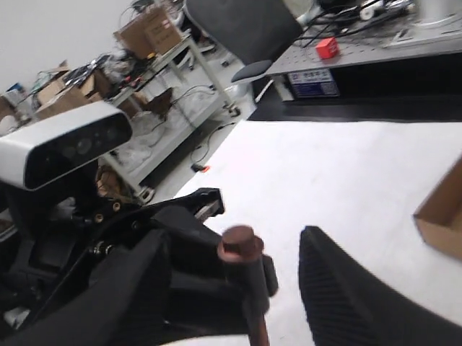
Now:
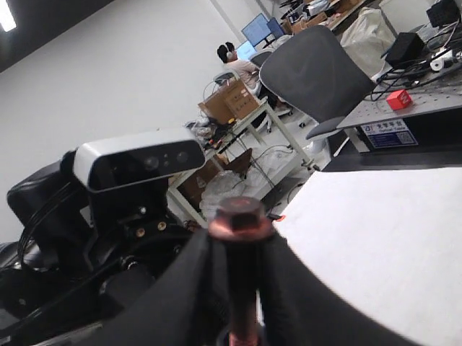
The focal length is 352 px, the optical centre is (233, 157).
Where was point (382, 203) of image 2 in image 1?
[304, 155]
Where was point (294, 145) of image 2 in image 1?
[216, 85]
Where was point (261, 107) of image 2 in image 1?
[184, 41]
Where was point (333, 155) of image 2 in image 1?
[255, 99]
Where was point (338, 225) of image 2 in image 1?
[261, 176]
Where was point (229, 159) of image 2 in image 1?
[148, 99]
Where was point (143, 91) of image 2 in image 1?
[45, 11]
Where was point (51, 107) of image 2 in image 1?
out of view
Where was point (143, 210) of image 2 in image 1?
moved
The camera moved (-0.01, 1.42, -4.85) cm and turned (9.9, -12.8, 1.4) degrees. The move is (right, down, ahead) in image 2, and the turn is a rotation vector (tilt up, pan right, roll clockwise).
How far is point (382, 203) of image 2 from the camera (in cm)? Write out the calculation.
Match in image 1: (304, 155)
Lens distortion: small
Without the rotation = (304, 155) rotated by (-9.9, 12.8, -1.4) degrees = (394, 216)
Parallax in y = 216 − 203 = 13 px
Pixels from centre = 216 − 157 = 59 px
Depth = (focal length × move down − pixels from centre × move ahead) ÷ parallax = (352 × 1.42 − 59 × (-4.85)) ÷ 13 = (499.84 − (-286.15)) ÷ 13 = 785.99 ÷ 13 = 60.5 cm
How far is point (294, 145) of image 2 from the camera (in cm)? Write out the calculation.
Match in image 1: (216, 85)
Lens distortion: small
Without the rotation = (216, 85) rotated by (-9.9, 12.8, -1.4) degrees = (294, 146)
Parallax in y = 146 − 145 = 1 px, too small to triangulate
Estimated depth ≈ 274.2 cm
